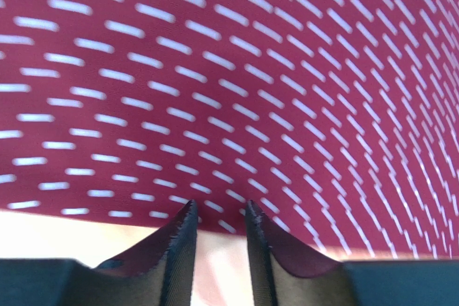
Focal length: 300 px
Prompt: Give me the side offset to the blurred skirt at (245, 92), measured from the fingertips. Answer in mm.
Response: Right by 11 mm.

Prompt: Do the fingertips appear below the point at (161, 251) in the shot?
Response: No.

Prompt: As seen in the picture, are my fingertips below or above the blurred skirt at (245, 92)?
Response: Below.

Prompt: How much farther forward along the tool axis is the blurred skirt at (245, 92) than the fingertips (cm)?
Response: Around 4.2 cm.

